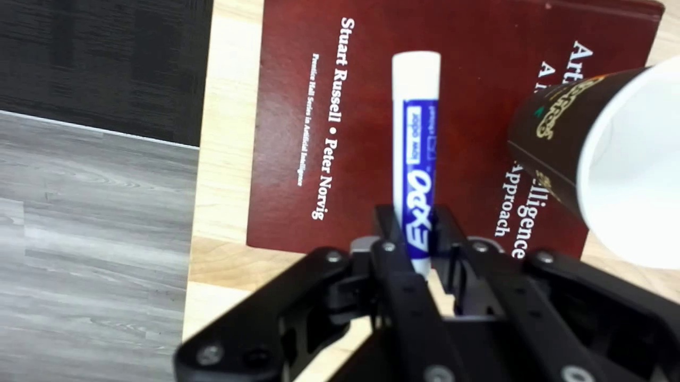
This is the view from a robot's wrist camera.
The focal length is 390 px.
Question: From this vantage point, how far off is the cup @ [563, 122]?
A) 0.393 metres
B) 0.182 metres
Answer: B

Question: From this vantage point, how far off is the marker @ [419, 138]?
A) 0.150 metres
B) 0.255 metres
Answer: A

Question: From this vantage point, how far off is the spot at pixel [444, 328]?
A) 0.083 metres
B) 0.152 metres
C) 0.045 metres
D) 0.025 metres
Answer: A

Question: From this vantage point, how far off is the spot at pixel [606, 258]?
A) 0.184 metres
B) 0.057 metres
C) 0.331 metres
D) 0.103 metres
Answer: C

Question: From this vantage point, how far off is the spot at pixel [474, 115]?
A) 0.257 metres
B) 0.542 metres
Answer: A

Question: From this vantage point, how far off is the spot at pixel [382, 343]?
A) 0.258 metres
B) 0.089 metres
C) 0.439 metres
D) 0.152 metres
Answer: B

